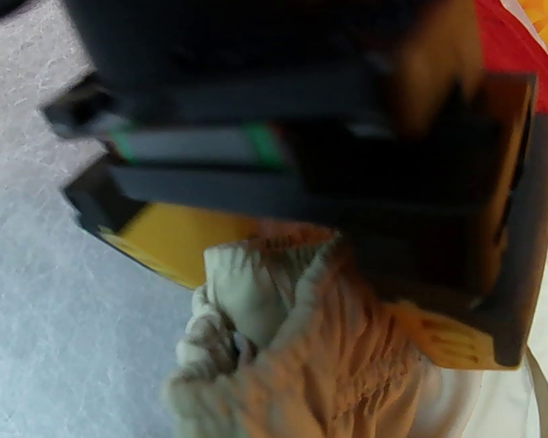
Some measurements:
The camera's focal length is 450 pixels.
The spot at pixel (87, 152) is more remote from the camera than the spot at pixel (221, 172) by 0.11 meters.
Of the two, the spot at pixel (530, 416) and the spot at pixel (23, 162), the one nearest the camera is the spot at pixel (23, 162).
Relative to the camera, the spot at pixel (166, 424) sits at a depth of 0.15 meters.
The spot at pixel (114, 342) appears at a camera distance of 0.15 meters.
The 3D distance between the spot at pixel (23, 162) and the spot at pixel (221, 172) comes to 0.14 meters.
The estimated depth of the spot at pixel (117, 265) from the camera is 0.16 meters.
